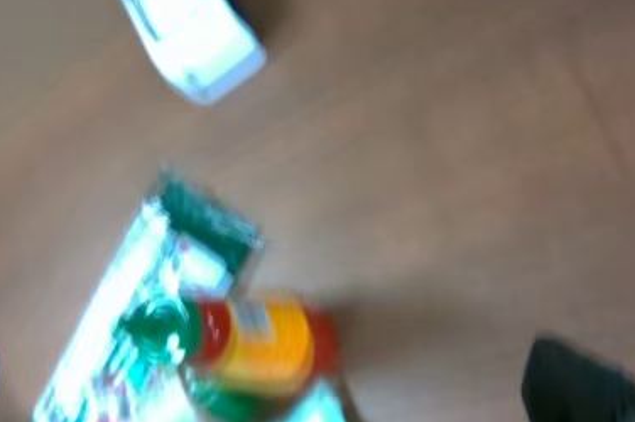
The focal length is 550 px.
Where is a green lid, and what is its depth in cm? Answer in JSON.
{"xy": [161, 326], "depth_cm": 27.5}
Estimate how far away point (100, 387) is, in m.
0.477
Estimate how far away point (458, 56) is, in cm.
39.9
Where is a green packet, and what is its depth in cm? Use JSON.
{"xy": [188, 247], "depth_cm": 48.3}
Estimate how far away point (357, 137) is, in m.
0.428
